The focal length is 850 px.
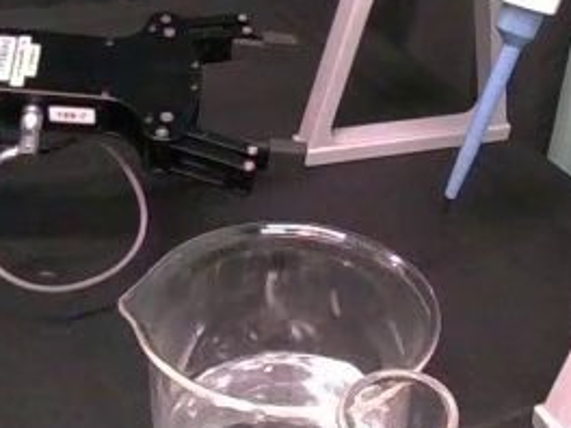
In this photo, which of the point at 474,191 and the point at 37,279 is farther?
the point at 474,191

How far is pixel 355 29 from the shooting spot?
55.4 cm

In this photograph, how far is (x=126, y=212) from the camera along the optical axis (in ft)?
1.699

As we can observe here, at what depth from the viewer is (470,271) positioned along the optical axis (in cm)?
49.5

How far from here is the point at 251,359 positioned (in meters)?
0.325

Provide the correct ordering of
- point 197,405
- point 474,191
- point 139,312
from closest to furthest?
point 197,405
point 139,312
point 474,191

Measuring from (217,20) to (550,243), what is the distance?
0.244m

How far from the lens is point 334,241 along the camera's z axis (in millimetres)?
298

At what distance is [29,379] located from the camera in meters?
0.397

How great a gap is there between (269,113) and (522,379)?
1.015 feet

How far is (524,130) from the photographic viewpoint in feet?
3.363

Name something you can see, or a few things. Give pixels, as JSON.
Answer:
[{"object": "beaker", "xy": [273, 413]}]

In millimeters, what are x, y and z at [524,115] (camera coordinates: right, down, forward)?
(286, -117, 1013)

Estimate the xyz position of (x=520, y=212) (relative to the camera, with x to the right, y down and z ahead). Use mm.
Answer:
(154, -1, 551)

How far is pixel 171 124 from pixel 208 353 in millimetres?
127

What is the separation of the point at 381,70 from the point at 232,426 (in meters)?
0.533

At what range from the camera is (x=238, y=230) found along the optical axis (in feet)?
0.980

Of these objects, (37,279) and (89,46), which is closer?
(89,46)
